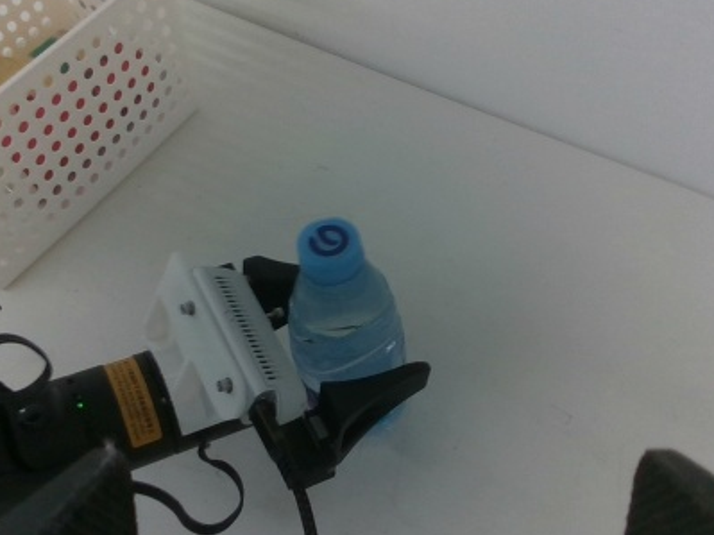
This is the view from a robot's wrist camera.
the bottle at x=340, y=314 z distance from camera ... 15.7 inches
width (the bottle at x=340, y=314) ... 2.1 inches
